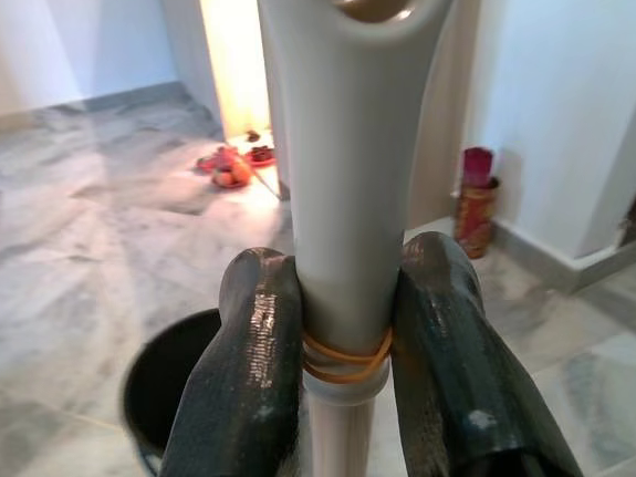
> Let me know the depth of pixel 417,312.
Estimated at 74 millimetres.
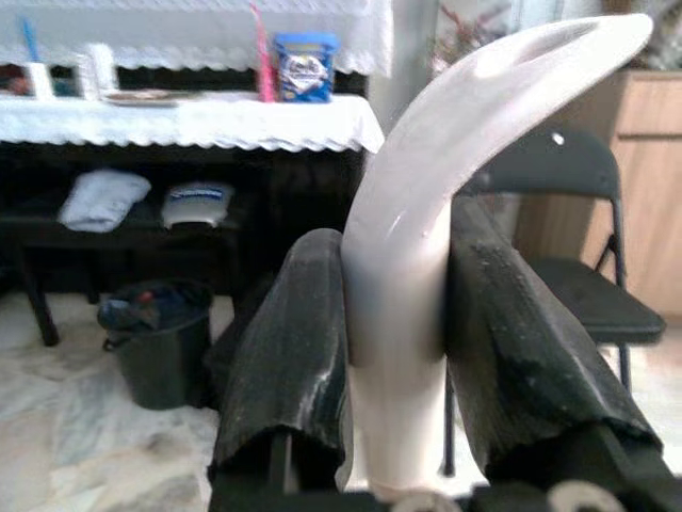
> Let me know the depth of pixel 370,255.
Estimated at 73 millimetres.
